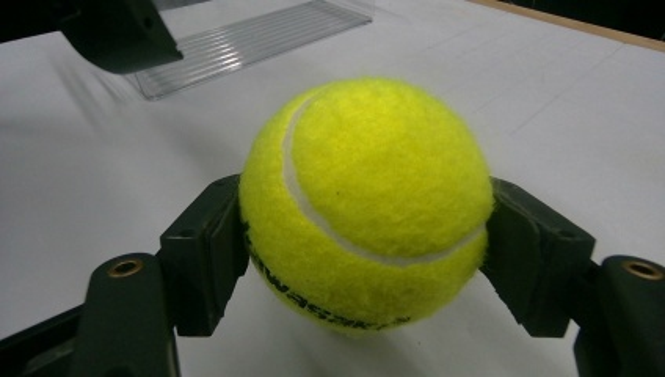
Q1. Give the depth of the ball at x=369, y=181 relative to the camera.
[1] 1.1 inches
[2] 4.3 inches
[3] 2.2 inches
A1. [3] 2.2 inches

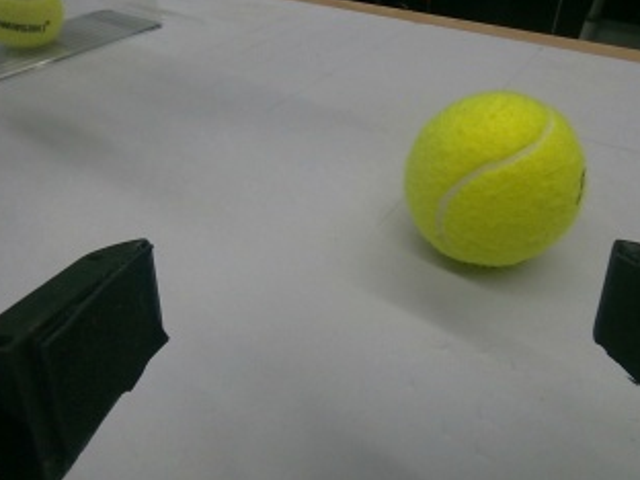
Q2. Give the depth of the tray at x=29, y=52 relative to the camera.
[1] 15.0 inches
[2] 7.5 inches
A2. [1] 15.0 inches

